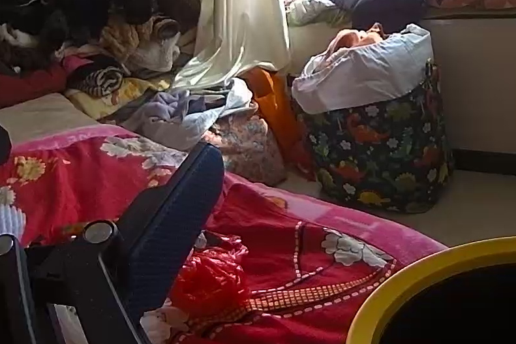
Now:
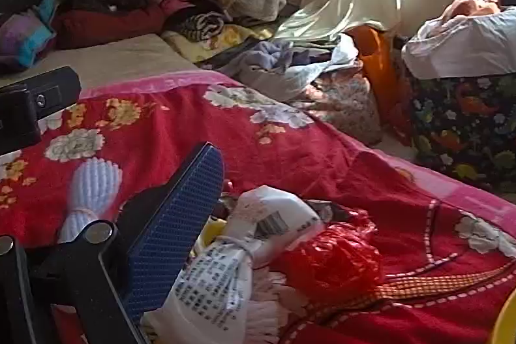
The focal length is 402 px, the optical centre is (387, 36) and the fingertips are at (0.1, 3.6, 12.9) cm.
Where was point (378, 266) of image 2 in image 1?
[242, 281]
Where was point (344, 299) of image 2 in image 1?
[215, 311]
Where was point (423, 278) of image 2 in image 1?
[291, 291]
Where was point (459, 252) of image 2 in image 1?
[325, 266]
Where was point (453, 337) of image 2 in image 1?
[321, 341]
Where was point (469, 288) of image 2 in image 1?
[334, 297]
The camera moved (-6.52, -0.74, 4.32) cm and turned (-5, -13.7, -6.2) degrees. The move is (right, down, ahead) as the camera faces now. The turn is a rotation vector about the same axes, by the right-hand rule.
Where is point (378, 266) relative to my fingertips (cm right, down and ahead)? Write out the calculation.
Same point in image 1: (242, 281)
Lens distortion: too large to triangulate
Depth ≈ 27.1 cm
Right of the camera ≈ -0.7 cm
Down from the camera ≈ 17.6 cm
From the fingertips = (right, down, depth) - fingertips = (-0.7, 17.6, 27.1) - (0.1, 3.6, 12.9) = (-0.8, 14.0, 14.2) cm
Would the fingertips close on that exact spot? no
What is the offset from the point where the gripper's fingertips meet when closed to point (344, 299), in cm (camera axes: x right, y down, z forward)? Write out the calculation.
Same point in image 1: (215, 311)
Lens distortion: too large to triangulate
Depth ≈ 24.7 cm
Right of the camera ≈ -3.2 cm
Down from the camera ≈ 19.2 cm
From the fingertips = (right, down, depth) - fingertips = (-3.2, 19.2, 24.7) - (0.1, 3.6, 12.9) = (-3.3, 15.6, 11.8) cm
Would the fingertips close on that exact spot? no
